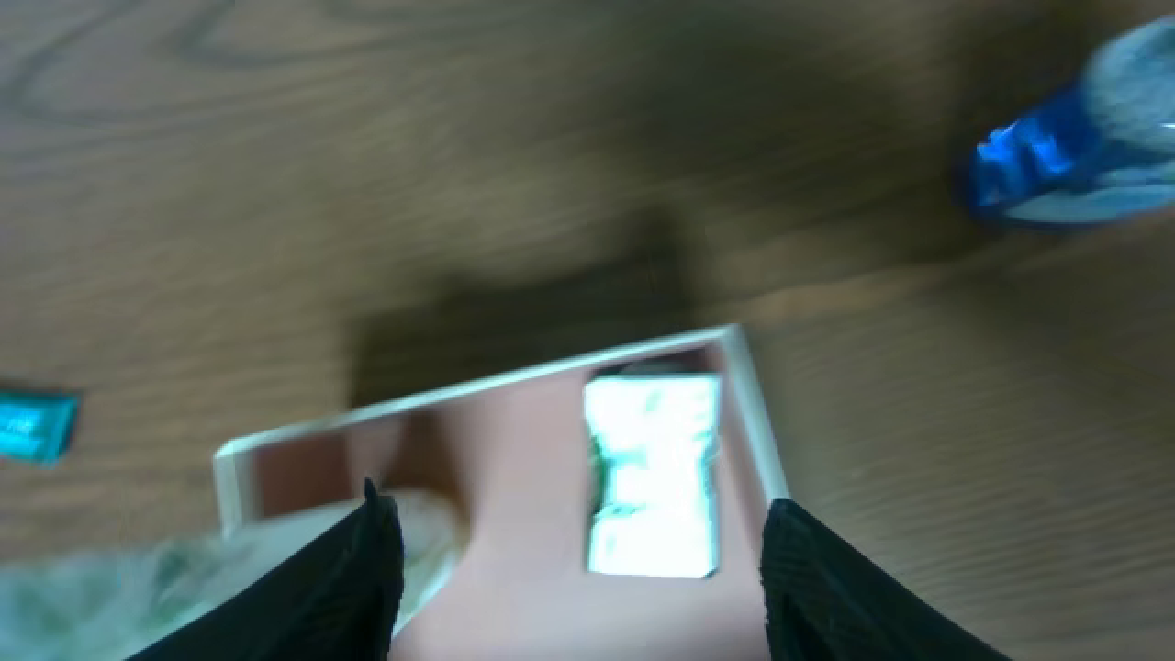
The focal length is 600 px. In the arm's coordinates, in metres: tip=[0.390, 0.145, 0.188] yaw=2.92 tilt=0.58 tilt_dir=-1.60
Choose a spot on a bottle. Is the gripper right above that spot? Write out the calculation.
Bottle: at (1071, 168)
Spot straight below the gripper: (631, 459)
Offset right in the image ≈ 0.167 m
Offset up in the image ≈ 0.110 m
Image right, in the arm's axes = (cos(yaw), sin(yaw)) = (cos(2.92), sin(2.92)) = (-0.976, 0.220)
Image up, in the arm's axes = (-sin(yaw), cos(yaw)) = (-0.220, -0.976)
Move = offset right · image right + offset up · image up = 0.167 · (-0.976, 0.220) + 0.110 · (-0.220, -0.976) = (-0.187, -0.071) m
Goal = tip + move = (0.390, 0.145) + (-0.187, -0.071) = (0.203, 0.074) m
Length of the move = √((-0.187)² + (-0.071)²) = 0.200 m
Lined up (within 0.02 m)? 0.200 ≥ 0.02, so no
